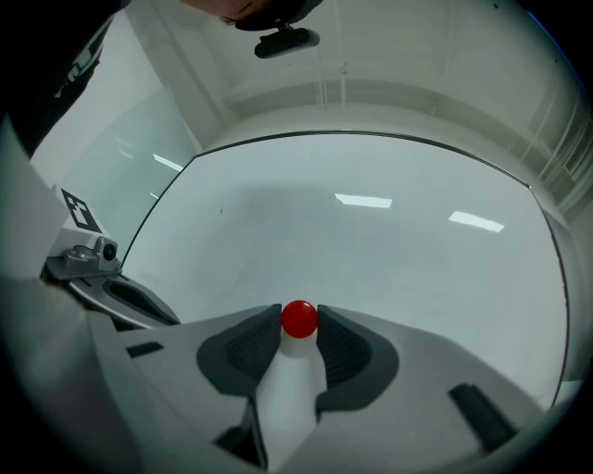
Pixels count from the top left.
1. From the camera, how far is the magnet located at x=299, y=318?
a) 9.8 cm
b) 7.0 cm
a
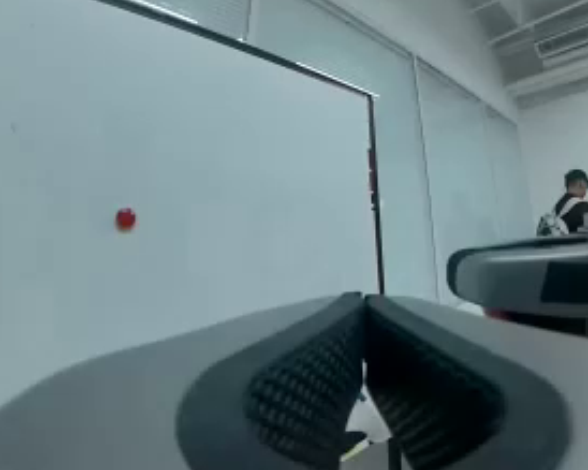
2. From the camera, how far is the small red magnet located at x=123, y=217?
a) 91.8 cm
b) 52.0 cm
b
